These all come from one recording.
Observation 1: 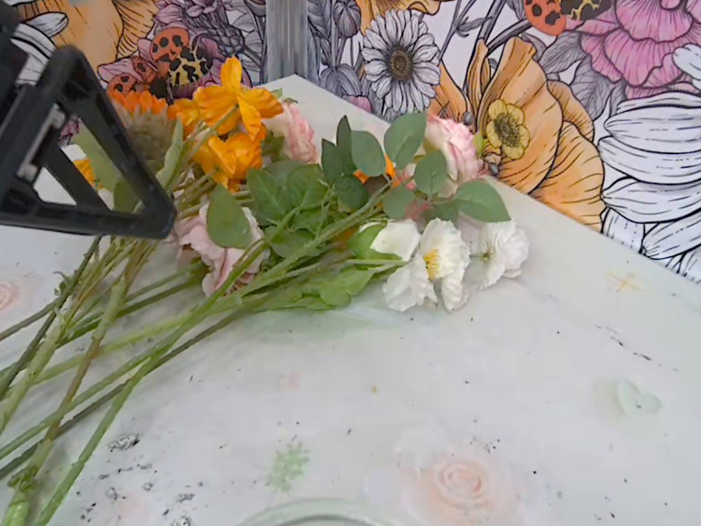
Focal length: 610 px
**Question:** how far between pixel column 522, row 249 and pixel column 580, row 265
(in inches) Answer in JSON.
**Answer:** {"estimate_in": 3.2}

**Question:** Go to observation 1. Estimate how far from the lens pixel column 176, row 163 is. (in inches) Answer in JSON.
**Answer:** {"estimate_in": 19.5}

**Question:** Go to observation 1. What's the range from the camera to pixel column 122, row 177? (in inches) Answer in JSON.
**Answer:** {"estimate_in": 10.4}

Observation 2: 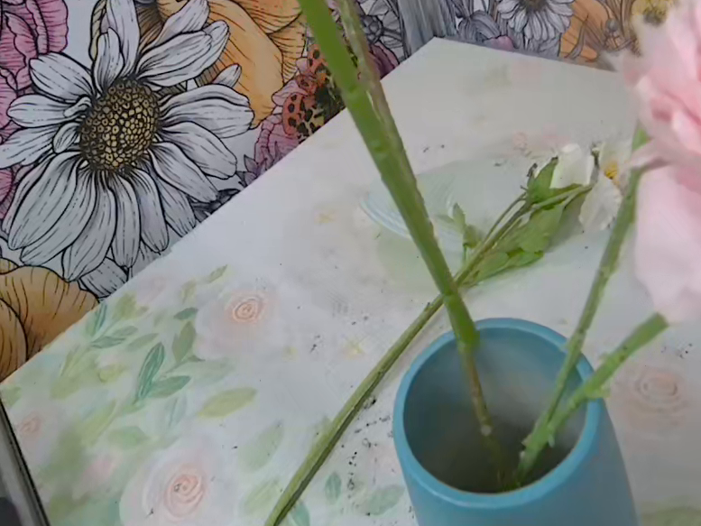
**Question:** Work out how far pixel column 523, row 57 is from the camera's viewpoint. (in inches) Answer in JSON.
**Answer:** {"estimate_in": 30.1}

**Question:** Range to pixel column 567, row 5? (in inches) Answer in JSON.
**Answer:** {"estimate_in": 28.3}

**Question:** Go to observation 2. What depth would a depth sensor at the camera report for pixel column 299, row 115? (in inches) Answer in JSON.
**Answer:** {"estimate_in": 33.8}

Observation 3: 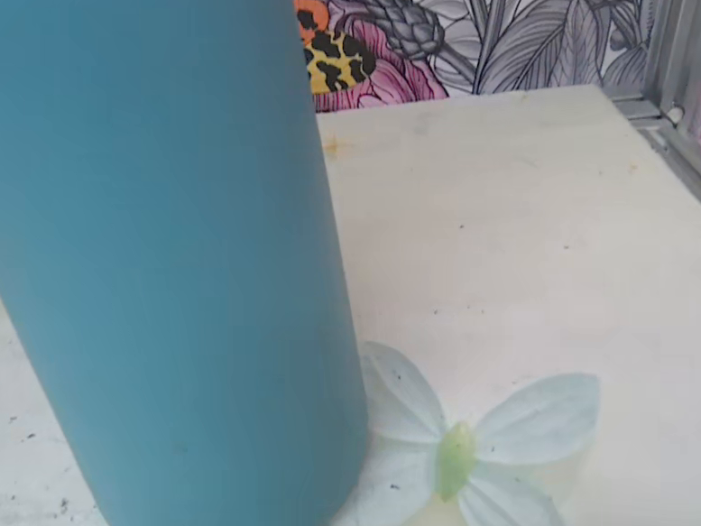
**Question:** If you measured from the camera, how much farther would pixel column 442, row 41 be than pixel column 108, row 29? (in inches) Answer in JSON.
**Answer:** {"estimate_in": 13.3}

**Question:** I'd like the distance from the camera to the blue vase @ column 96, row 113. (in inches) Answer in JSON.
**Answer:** {"estimate_in": 5.0}

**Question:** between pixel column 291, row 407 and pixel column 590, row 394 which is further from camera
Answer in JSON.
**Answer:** {"estimate": "pixel column 590, row 394"}

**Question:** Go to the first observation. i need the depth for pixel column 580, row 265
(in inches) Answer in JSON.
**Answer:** {"estimate_in": 22.2}

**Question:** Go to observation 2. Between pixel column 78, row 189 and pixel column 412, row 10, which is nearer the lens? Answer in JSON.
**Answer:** {"estimate": "pixel column 78, row 189"}

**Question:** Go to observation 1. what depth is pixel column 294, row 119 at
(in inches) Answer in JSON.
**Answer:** {"estimate_in": 21.8}

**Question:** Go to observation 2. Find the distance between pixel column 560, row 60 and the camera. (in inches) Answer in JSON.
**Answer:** {"estimate_in": 30.7}

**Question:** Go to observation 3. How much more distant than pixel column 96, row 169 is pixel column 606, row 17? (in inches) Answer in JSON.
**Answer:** {"estimate_in": 12.7}

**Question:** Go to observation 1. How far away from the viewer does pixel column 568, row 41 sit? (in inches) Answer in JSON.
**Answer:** {"estimate_in": 23.2}

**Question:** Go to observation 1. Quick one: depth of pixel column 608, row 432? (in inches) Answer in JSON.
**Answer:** {"estimate_in": 16.5}

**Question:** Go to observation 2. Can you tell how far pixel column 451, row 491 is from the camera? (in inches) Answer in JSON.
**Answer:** {"estimate_in": 7.3}

